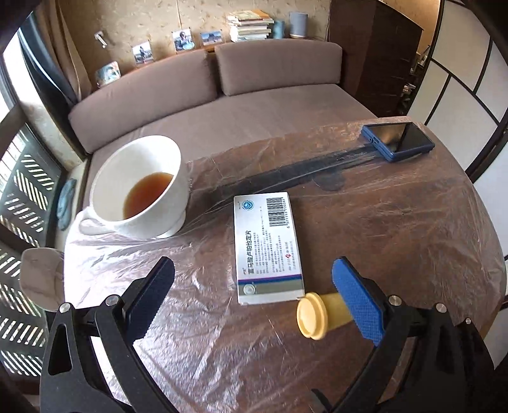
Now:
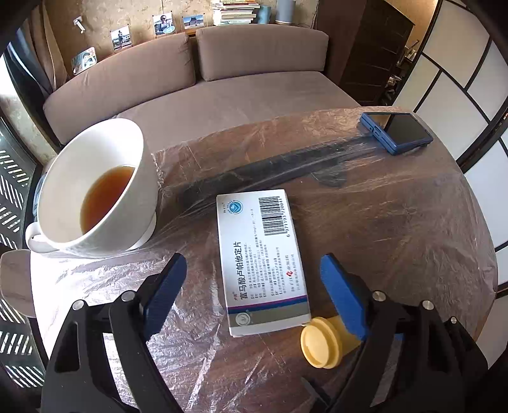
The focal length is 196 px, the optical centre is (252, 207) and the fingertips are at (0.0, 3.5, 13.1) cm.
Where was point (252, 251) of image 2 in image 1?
[259, 238]
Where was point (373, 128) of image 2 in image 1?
[373, 138]
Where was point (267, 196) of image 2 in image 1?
[273, 197]
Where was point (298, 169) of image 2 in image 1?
[301, 176]
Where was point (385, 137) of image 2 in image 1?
[383, 147]
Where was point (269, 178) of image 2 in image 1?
[277, 183]
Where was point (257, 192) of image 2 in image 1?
[265, 194]
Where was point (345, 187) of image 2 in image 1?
[343, 191]
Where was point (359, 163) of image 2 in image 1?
[357, 171]
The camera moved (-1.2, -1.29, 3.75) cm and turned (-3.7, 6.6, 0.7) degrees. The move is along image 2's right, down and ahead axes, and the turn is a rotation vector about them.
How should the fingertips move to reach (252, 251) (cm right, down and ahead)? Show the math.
In image 1: (259, 238)
Lens distortion: small
With the camera's turn undone = (259, 238) rotated by (3.7, -6.6, -0.7) degrees = (237, 225)
Shift in y = 225 - 251 = -26 px
Pixels from centre = 225 - 207 = 18 px
Depth = (focal length · move down - pixels from centre · move ahead) / shift = (196 · (-1.29) - 18 · 3.75) / (-26) = (-252.84 - 67.5) / (-26) = -320.34 / (-26) = 12.3 cm
Right of the camera = (x - centre x) · depth / focal length = (252 - 252) · 12.3 / 196 = 0.0 cm
Down from the camera = (y - centre y) · depth / focal length = (251 - 207) · 12.3 / 196 = 2.8 cm
From the fingertips = (right, down, depth) - fingertips = (0.0, 2.8, 12.3) - (0.0, 3.5, 13.1) = (0.0, -0.7, -0.8) cm
Would the fingertips close on that exact spot? yes
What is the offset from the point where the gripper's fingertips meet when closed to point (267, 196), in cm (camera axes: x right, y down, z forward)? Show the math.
In image 1: (273, 197)
Lens distortion: small
With the camera's turn undone = (273, 197) rotated by (3.7, -6.6, -0.7) degrees = (250, 184)
Shift in x = 250 - 267 = -17 px
Pixels from centre = 250 - 252 = -2 px
Depth = (focal length · move right - pixels from centre · move ahead) / shift = (196 · (-1.2) - (-2) · 3.75) / (-17) = (-235.2 - (-7.5)) / (-17) = -227.7 / (-17) = 13.4 cm
Right of the camera = (x - centre x) · depth / focal length = (267 - 252) · 13.4 / 196 = 1.0 cm
Down from the camera = (y - centre y) · depth / focal length = (196 - 207) · 13.4 / 196 = -0.8 cm
From the fingertips = (right, down, depth) - fingertips = (1.0, -0.8, 13.4) - (0.0, 3.5, 13.1) = (1.0, -4.3, 0.3) cm
Would the fingertips close on that exact spot? no
